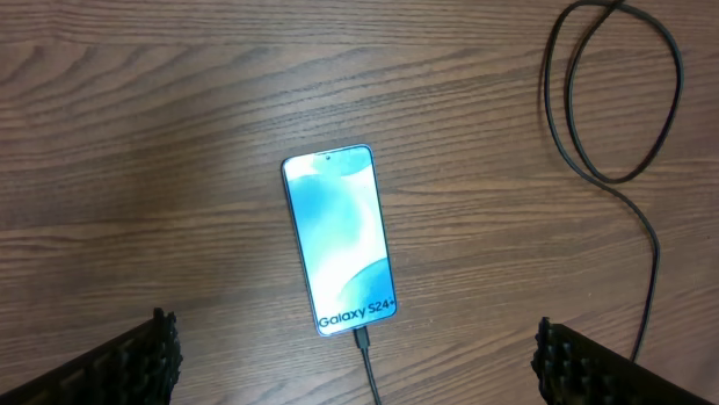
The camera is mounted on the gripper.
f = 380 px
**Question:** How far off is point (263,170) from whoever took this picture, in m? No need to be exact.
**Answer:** 0.30 meters from the camera.

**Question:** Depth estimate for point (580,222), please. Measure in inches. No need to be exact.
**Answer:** Around 16 inches.

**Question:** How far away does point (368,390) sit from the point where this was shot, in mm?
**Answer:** It's roughly 359 millimeters from the lens.

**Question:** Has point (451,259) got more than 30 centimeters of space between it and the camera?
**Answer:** yes

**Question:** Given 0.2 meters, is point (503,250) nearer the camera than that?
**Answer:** no

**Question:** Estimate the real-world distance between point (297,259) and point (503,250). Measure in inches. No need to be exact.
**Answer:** ~8 inches

